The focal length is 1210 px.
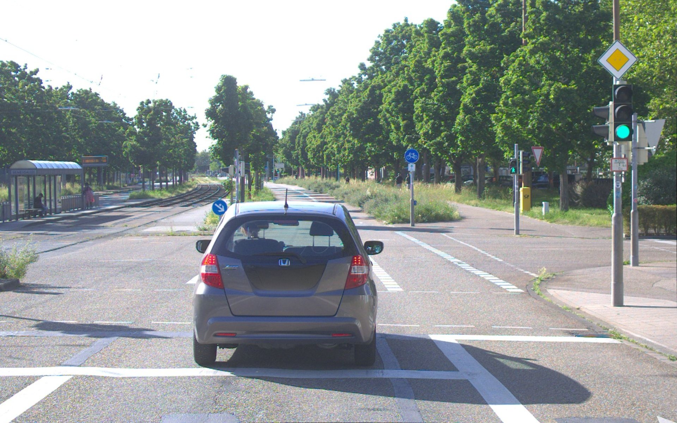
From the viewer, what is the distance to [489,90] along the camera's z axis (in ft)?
210

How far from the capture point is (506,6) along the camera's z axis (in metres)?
64.8

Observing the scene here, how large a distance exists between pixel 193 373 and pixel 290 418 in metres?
2.33

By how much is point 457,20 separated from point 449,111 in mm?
6639

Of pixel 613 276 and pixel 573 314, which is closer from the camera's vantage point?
pixel 573 314

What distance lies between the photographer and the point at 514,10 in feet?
212

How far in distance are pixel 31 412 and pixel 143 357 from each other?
304 centimetres

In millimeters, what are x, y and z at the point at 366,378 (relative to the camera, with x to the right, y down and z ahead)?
(261, 1486, 10521)

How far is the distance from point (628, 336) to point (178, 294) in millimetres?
7655

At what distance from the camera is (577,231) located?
4453 cm

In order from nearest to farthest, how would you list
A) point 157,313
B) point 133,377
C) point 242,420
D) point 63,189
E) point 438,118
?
point 242,420
point 133,377
point 157,313
point 63,189
point 438,118

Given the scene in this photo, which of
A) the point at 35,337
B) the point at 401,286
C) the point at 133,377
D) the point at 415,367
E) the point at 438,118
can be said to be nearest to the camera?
the point at 133,377

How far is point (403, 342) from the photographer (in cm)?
1319

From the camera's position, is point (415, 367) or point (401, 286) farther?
point (401, 286)

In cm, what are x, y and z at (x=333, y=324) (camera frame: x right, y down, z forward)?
(-3, 99, 1024)

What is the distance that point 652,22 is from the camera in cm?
6624

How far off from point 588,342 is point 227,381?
16.6ft

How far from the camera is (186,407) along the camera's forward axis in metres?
9.00

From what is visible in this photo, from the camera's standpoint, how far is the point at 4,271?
21012 mm

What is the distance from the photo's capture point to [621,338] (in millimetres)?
14219

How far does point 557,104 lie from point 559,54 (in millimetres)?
2742

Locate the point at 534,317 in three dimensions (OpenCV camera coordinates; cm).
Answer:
(268, 148, 1637)

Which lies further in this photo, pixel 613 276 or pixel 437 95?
pixel 437 95
